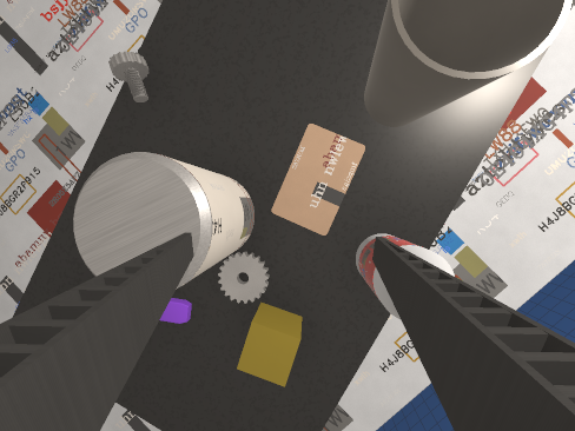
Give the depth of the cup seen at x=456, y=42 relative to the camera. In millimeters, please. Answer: 169 millimeters.
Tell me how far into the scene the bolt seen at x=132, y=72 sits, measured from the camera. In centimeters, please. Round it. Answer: 22 centimeters.
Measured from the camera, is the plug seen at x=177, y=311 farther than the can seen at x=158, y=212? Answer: Yes.
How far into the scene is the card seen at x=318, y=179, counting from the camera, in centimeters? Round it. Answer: 23 centimeters.
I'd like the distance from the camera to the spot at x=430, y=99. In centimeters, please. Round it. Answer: 14 centimeters.
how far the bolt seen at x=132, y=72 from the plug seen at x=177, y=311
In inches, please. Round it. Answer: 8 inches.
